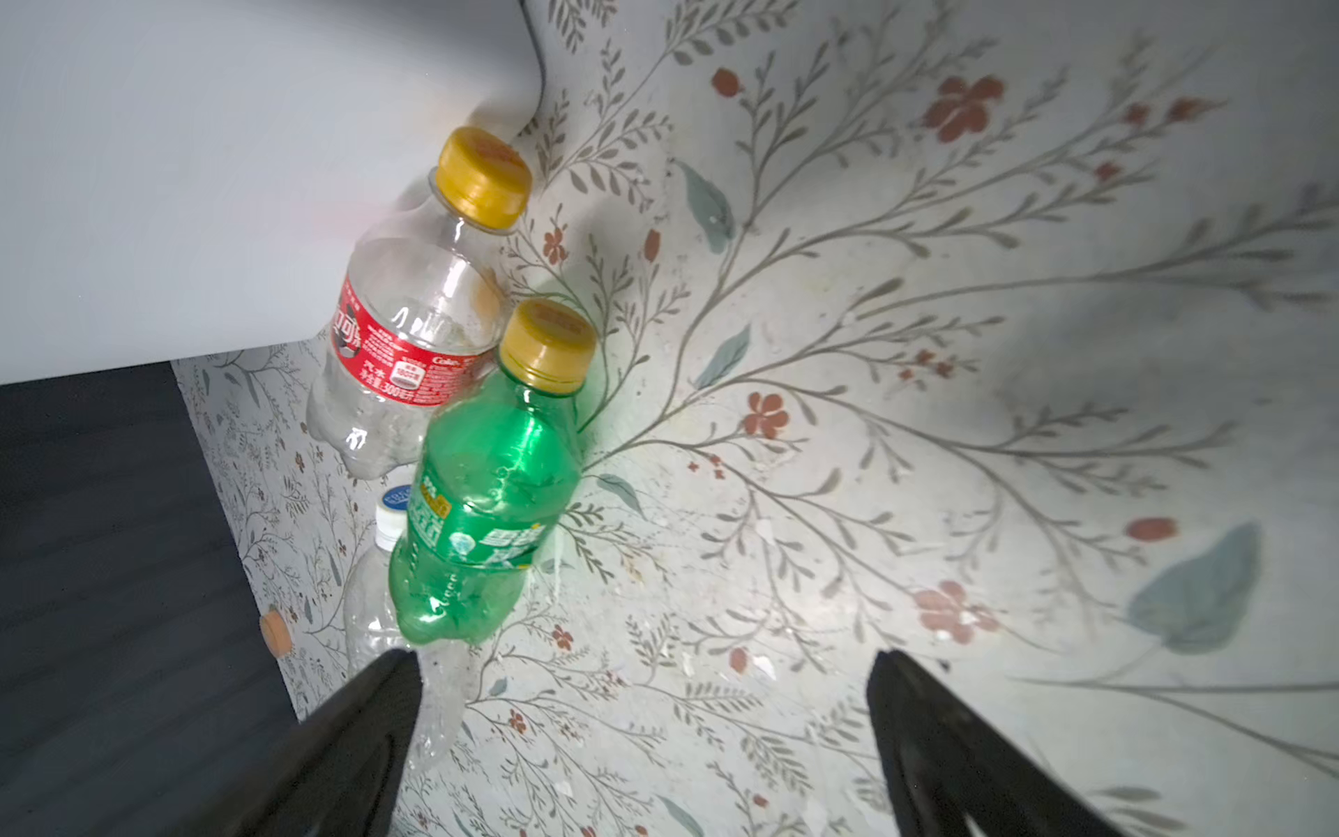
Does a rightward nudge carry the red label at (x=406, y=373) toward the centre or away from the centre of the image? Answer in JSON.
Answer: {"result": "toward the centre"}
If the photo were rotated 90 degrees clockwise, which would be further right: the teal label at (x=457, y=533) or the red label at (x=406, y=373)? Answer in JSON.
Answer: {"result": "the red label"}
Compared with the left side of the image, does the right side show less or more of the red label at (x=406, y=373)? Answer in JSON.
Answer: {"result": "less"}
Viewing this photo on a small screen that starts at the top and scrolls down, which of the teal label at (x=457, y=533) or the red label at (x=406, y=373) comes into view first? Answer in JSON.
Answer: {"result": "the red label"}
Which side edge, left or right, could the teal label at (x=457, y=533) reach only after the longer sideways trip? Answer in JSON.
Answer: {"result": "right"}
